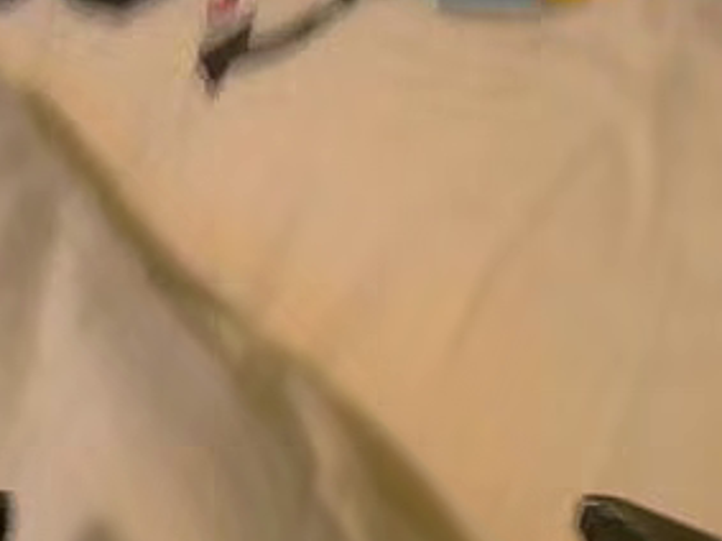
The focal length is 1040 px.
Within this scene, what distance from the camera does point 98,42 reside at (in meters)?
0.258

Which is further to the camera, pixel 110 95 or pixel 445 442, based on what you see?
pixel 110 95

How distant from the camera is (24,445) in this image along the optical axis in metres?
0.162

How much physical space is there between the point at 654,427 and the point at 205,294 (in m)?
0.085

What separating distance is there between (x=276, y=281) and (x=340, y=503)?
5.5cm

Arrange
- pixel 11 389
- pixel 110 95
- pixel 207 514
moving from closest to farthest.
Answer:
pixel 207 514
pixel 11 389
pixel 110 95

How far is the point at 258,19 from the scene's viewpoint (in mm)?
225

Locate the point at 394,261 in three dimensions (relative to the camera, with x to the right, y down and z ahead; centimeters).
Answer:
(0.5, -0.1, 17.8)

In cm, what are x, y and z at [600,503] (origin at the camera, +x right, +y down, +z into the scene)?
(2.4, 2.4, 10.8)

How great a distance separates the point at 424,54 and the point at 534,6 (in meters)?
0.021

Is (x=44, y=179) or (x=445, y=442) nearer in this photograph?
(x=445, y=442)

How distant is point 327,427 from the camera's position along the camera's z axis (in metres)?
0.157

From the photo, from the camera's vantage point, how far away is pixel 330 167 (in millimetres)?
197

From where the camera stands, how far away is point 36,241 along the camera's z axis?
203 millimetres

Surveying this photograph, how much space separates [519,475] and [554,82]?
0.242 ft

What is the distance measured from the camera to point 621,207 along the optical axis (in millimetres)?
167

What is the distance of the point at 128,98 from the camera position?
237 millimetres
